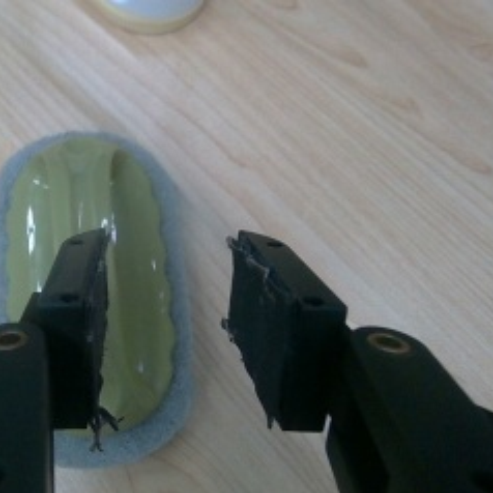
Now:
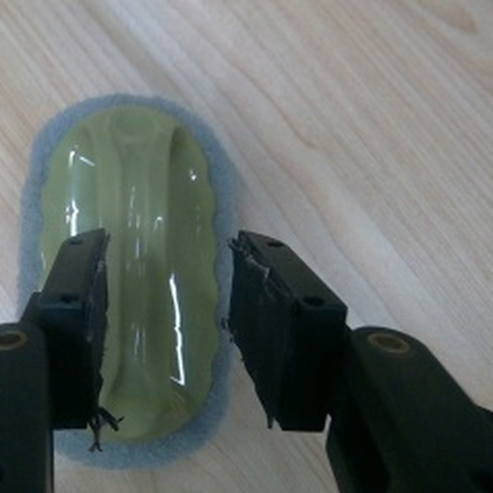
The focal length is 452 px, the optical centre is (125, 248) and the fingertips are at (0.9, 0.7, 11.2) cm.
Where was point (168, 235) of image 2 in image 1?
[117, 245]
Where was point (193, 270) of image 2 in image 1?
[146, 277]
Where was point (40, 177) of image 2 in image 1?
[4, 205]
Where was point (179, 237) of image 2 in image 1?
[128, 244]
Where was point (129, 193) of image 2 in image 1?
[78, 208]
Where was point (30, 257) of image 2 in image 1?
out of view
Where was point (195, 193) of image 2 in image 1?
[141, 208]
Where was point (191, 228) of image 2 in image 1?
[140, 239]
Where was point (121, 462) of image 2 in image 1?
[94, 458]
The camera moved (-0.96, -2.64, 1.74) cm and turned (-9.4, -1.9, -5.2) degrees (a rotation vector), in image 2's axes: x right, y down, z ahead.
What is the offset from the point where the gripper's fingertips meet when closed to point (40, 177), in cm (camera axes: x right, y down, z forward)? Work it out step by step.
Same point in image 1: (4, 205)
Lens distortion: small
Corrected for the turn = (4, 205) rotated by (9.4, 1.9, 5.2) degrees = (24, 119)
Disparity in y = 119 - 177 = -58 px
Pixels from centre = 119 - 248 = -129 px
Depth = (focal length * move down - pixels from centre * move ahead) / disparity = (452 * (-2.64) - (-129) * 1.74) / (-58) = (-1193.28 - (-224.46)) / (-58) = -968.82 / (-58) = 16.7 cm
Right of the camera = (x - centre x) * depth / focal length = (40 - 125) * 16.7 / 452 = -3.1 cm
Down from the camera = (y - centre y) * depth / focal length = (177 - 248) * 16.7 / 452 = -2.6 cm
Offset = (right, down, depth) - fingertips = (-3.1, -2.6, 16.7) - (0.9, 0.7, 11.2) = (-4.0, -3.3, 5.5) cm
Between the fingers? no
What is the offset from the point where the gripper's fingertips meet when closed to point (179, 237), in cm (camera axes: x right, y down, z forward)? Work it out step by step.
Same point in image 1: (128, 244)
Lens distortion: small
Corrected for the turn = (128, 244) rotated by (9.4, 1.9, 5.2) degrees = (147, 170)
Disparity in y = 170 - 237 = -67 px
Pixels from centre = 170 - 248 = -78 px
Depth = (focal length * move down - pixels from centre * move ahead) / disparity = (452 * (-2.64) - (-78) * 1.74) / (-67) = (-1193.28 - (-135.72)) / (-67) = -1057.56 / (-67) = 15.8 cm
Right of the camera = (x - centre x) * depth / focal length = (179 - 125) * 15.8 / 452 = 1.9 cm
Down from the camera = (y - centre y) * depth / focal length = (237 - 248) * 15.8 / 452 = -0.4 cm
Offset = (right, down, depth) - fingertips = (1.9, -0.4, 15.8) - (0.9, 0.7, 11.2) = (1.0, -1.1, 4.6) cm
Between the fingers? no
